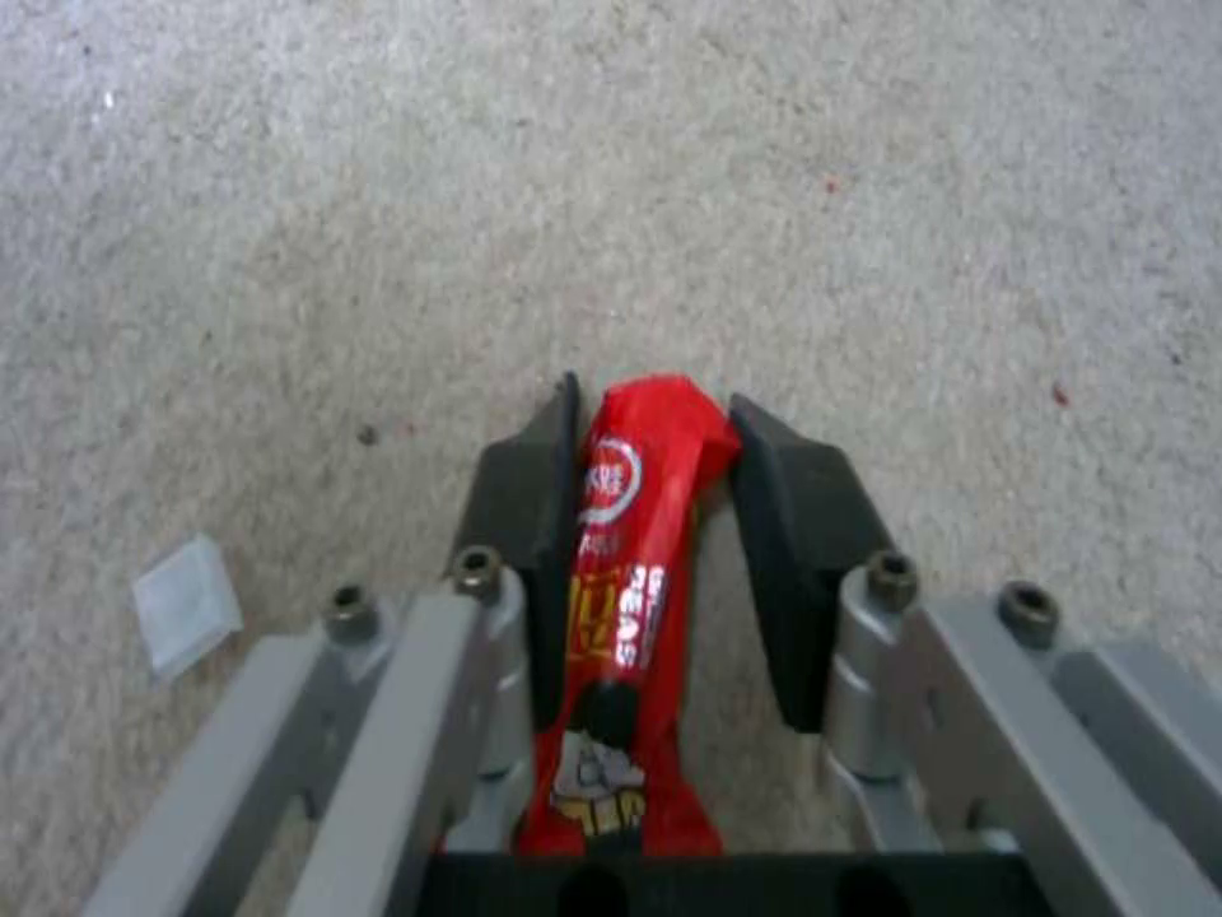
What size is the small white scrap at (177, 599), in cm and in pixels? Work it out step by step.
Actual size ≈ 1.7 cm
Edge pixels: (153, 567), (214, 648)
Size in pixels = √((214 - 153)² + (648 - 567)²) = 101 px
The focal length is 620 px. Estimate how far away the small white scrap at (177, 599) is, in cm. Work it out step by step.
Distance from the camera = focal length × actual size / size in pixels = 620 × 1.7 / 101 = 10.4 cm
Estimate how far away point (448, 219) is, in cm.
14.1
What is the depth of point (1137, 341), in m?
0.139
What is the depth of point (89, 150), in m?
0.143
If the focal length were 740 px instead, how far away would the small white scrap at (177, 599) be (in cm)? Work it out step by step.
Distance from the camera = focal length × actual size / size in pixels = 740 × 1.7 / 101 = 12.5 cm
